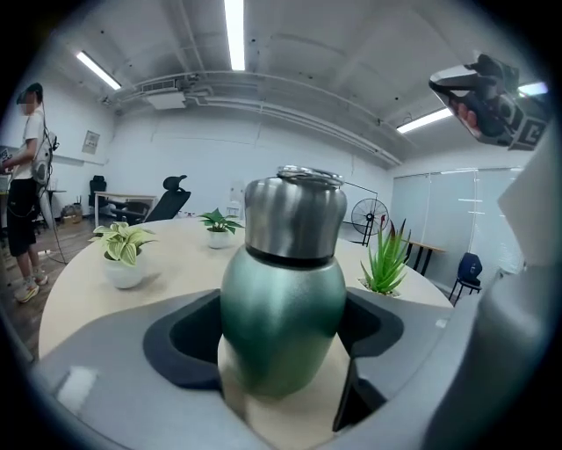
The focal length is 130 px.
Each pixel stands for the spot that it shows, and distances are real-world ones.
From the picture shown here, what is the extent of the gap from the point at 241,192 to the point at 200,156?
47.94 inches

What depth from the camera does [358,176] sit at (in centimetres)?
301.0

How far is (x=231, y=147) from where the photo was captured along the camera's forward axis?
94.82 inches

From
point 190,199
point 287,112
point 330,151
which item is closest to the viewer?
point 287,112

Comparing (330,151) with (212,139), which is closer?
(212,139)

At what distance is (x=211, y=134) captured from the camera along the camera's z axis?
2.286 m

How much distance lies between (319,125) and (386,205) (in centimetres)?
295.6

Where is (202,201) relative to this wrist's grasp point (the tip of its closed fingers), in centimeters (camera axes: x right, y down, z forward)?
(-159.8, -50.7, 233.5)

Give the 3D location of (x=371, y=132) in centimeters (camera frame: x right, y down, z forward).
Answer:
(246.6, -249.0, 274.4)

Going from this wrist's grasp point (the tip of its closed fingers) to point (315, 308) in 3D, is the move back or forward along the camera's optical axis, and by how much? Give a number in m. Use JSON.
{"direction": "back", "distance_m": 0.027}

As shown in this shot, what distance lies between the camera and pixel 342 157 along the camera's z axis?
288.0cm

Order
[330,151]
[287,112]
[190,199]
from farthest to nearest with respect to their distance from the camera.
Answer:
[330,151], [190,199], [287,112]

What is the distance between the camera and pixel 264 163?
8.458ft

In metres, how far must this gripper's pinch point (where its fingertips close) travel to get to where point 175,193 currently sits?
1.439

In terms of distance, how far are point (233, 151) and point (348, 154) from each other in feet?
8.921

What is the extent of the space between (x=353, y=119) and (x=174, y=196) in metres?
4.025

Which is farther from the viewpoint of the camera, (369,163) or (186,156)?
(369,163)

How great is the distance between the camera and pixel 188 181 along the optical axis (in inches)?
91.80

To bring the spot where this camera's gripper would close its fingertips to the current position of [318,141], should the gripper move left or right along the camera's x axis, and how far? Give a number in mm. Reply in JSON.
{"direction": "right", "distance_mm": 862}

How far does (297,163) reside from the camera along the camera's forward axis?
8.846 feet

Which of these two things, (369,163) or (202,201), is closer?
(202,201)

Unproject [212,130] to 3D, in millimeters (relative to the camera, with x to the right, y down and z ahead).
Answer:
(-1434, -1981, 2282)

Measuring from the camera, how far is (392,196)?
314.6cm

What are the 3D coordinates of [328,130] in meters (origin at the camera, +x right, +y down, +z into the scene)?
(0.999, -1.949, 2.336)

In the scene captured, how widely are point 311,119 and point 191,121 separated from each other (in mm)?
2557

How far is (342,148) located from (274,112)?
1.831 metres

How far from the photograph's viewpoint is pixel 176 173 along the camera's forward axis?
225.2 cm
